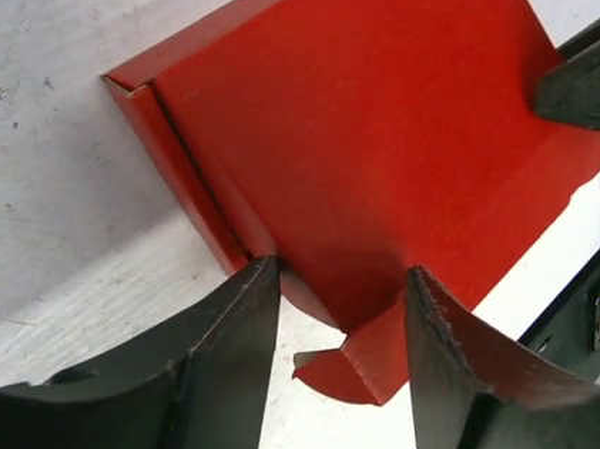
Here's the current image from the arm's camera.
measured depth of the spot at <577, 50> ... 18.0 centimeters.
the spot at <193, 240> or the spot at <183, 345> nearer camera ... The spot at <183, 345>.
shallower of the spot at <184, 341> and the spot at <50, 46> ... The spot at <184, 341>.
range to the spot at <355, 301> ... 15.3 centimeters.
